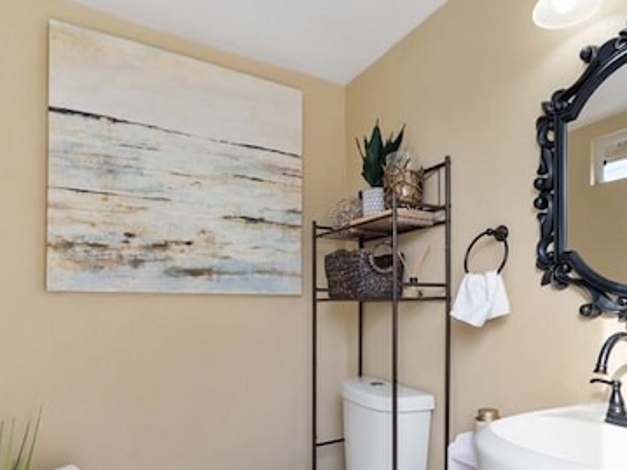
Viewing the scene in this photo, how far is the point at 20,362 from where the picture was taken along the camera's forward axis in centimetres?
169

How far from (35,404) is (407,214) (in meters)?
1.42

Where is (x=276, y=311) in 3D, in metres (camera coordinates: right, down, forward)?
(-0.15, 0.34, 2.07)

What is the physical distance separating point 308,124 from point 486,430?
1.67m

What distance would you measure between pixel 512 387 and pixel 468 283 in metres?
0.34

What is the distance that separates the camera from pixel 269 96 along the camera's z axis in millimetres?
2160

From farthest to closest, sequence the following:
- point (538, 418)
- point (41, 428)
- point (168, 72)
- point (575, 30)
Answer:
point (168, 72)
point (41, 428)
point (575, 30)
point (538, 418)

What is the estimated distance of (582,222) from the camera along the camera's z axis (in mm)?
1162

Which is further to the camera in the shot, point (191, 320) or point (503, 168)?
point (191, 320)

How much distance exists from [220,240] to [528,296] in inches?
47.8

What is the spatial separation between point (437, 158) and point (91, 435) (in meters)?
1.60

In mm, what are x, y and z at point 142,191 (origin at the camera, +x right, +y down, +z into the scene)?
(-614, -146, 1888)

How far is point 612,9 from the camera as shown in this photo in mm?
1159

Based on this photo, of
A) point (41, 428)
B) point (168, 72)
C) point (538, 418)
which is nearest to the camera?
point (538, 418)

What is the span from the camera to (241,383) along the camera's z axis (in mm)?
1971

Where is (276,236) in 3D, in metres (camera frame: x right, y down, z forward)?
(-0.14, 0.02, 2.08)

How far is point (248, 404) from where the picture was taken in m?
1.97

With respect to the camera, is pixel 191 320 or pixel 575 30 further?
pixel 191 320

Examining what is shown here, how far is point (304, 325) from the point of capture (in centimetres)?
211

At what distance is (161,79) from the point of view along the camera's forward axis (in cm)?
198

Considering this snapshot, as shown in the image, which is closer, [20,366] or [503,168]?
[503,168]

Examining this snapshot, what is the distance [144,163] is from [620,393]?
5.67ft

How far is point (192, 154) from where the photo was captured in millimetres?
1979
